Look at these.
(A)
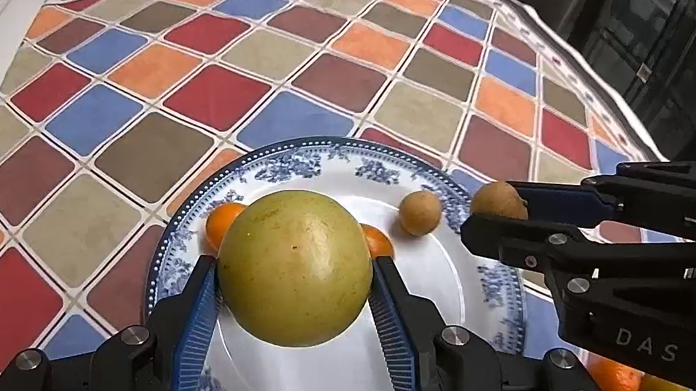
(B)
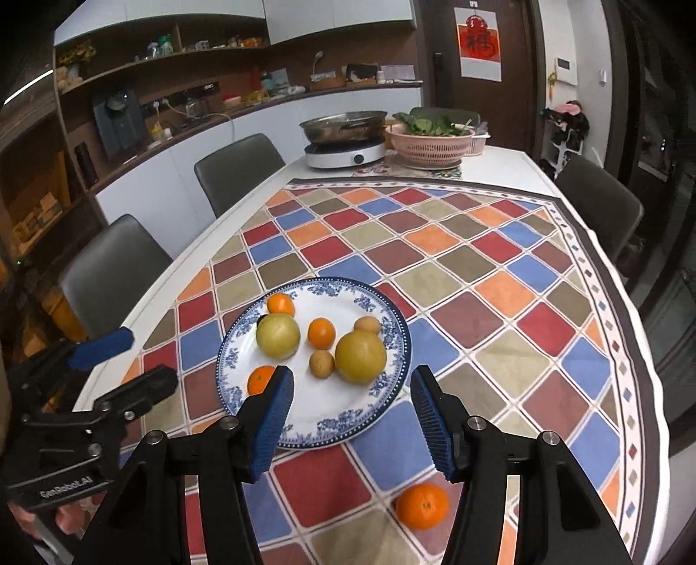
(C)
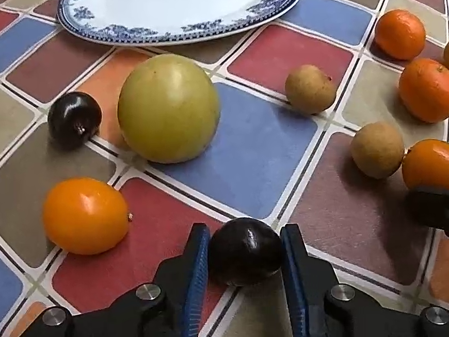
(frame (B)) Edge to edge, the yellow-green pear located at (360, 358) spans 4.8 cm.
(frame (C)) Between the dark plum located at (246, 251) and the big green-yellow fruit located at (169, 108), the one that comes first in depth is the dark plum.
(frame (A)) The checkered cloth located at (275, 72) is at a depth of 33.0 cm.
